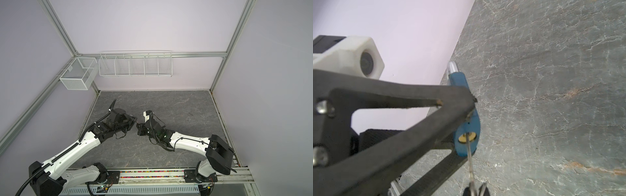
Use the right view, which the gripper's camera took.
Q1. Which one is more distant from the lens: the brass keyhole at (466,137) or point (557,144)? Use a full sentence.
A1. Of the brass keyhole at (466,137) and point (557,144), the more distant from the viewpoint is point (557,144).

Q2. Point (471,72) is further than the key at (469,157) by how much (m)? Use a full sentence.
A2. Along the optical axis, point (471,72) is offset behind the key at (469,157) by 0.369 m.

Q3. Of point (588,128) and point (527,155), which is a longer way from the camera? Use a full sentence.
A3. Depth comparison of point (588,128) and point (527,155): the farther is point (527,155).

Q4. Point (435,137) and point (390,40): which of them is farther from the lens? Use a full sentence.
A4. In this photo, of point (435,137) and point (390,40), the more distant one is point (390,40).

Q5. So how far away from us is point (538,32) in this picture (m)? Use a full sentence.
A5. The estimated depth of point (538,32) from the camera is 0.357 m.

Q6. Give me the direct distance from the key at (469,157) to point (557,144). Report lengths in m. Use a full sentence.
A6. Between the key at (469,157) and point (557,144), the distance is 0.197 m.

